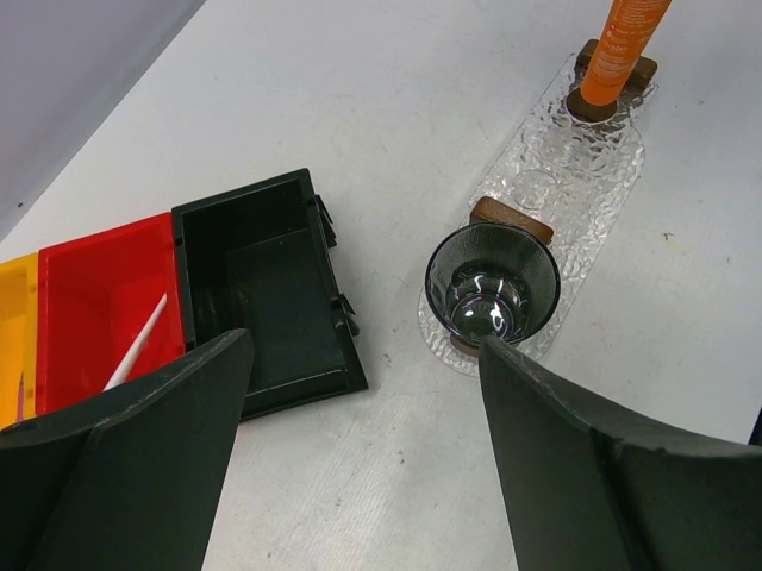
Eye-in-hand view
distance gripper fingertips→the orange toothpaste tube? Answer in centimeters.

29.0 cm

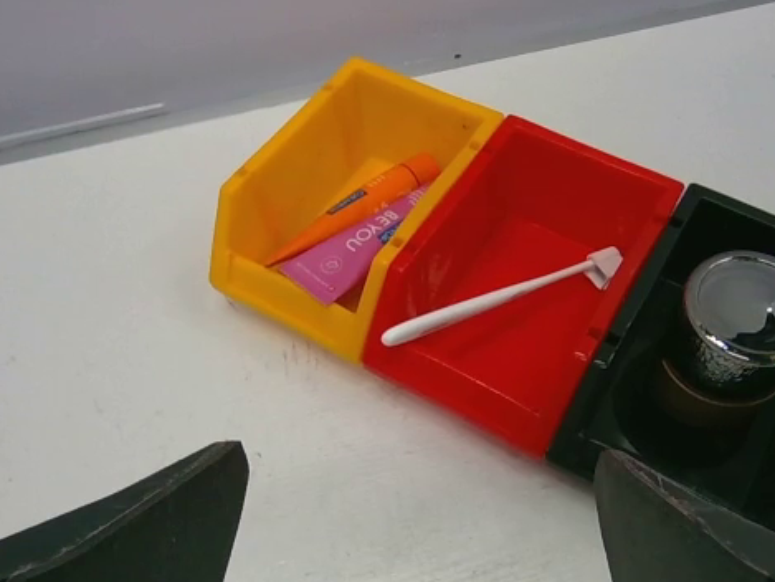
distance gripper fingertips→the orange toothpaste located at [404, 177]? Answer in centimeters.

33.8 cm

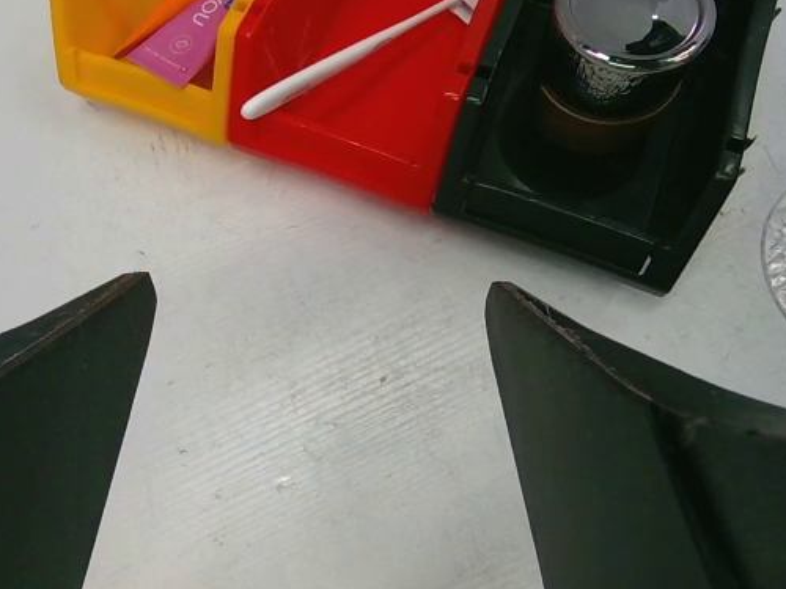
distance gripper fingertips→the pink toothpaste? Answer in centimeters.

25.5 cm

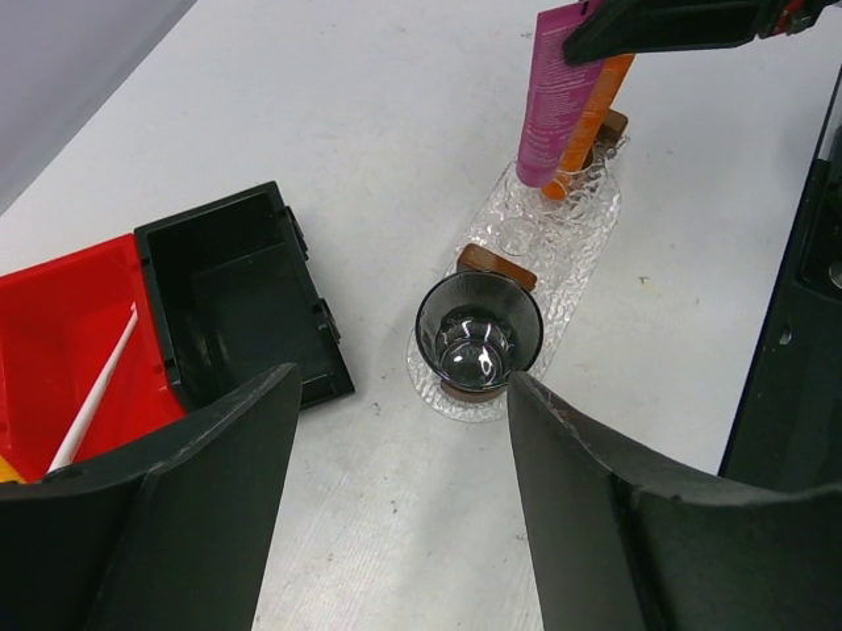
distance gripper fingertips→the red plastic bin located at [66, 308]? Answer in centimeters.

42.2 cm

